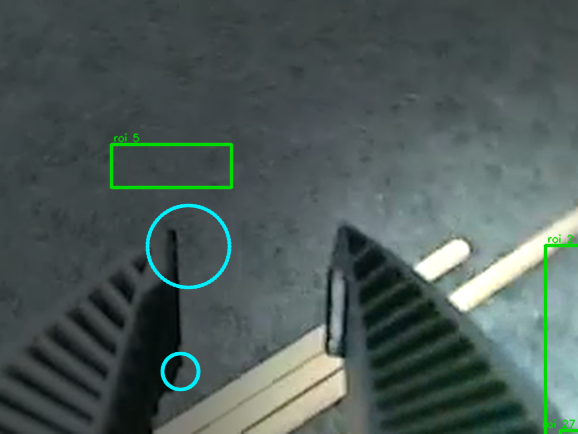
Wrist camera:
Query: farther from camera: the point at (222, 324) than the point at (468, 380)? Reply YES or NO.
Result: YES
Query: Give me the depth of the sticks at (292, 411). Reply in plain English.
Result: Depth: 22 cm.
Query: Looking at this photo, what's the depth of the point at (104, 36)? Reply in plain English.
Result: Roughly 27 cm from the viewpoint.
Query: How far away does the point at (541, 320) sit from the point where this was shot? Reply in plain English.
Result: Maybe 23 cm.
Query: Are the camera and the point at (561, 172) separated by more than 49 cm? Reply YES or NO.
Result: NO
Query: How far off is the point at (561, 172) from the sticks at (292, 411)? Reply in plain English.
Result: About 10 cm.
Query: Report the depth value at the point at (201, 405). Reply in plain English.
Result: About 22 cm.
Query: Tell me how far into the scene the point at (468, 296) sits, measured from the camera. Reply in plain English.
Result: I'd estimate 23 cm.
